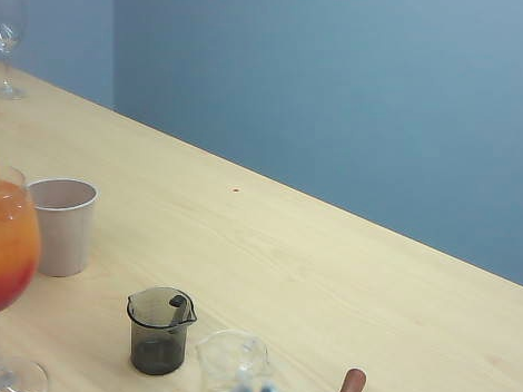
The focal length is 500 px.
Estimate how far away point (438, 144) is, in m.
1.678
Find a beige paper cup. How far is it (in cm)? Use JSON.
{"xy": [63, 201], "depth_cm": 59.0}
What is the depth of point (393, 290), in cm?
66.4
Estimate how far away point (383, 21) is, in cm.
162.1
